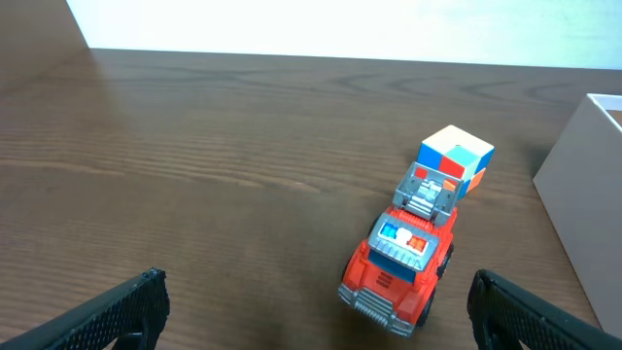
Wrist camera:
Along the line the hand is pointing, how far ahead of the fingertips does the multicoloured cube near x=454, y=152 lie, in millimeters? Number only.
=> 203
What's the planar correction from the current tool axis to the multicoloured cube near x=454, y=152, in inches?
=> right 5.2, down 1.5
